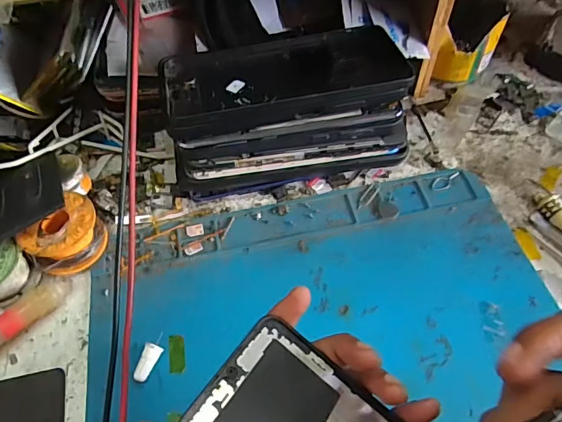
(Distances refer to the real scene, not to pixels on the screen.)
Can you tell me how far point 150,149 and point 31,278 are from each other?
137 mm

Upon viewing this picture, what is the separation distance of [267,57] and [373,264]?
16.9 cm

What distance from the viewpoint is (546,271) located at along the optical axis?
31.2 centimetres

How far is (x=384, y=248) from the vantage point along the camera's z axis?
0.32 m

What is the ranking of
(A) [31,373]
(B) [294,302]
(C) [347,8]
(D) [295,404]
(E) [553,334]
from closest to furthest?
(E) [553,334]
(D) [295,404]
(B) [294,302]
(A) [31,373]
(C) [347,8]

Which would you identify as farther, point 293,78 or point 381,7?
point 381,7

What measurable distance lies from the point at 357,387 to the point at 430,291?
11.5 cm

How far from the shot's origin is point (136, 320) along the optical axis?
0.954 ft

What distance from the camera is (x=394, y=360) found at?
28.0 centimetres

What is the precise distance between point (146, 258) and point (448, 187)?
9.13 inches

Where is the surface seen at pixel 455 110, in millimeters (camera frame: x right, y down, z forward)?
(146, -84, 388)

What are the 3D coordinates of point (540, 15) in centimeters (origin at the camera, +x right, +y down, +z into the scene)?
(25.5, -19.2, 46.2)

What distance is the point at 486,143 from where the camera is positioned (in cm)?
37.8

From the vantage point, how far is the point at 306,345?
21.5 centimetres

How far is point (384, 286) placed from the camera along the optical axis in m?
0.31

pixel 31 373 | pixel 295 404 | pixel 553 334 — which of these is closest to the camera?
pixel 553 334

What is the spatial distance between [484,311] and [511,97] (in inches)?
8.19

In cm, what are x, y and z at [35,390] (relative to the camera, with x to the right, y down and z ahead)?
(-15.1, 11.1, 26.8)

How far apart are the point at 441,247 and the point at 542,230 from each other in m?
0.07

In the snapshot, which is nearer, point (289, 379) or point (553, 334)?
point (553, 334)

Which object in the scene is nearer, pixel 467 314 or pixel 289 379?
pixel 289 379

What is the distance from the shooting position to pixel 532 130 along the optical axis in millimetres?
383

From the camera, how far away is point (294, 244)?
32.4cm
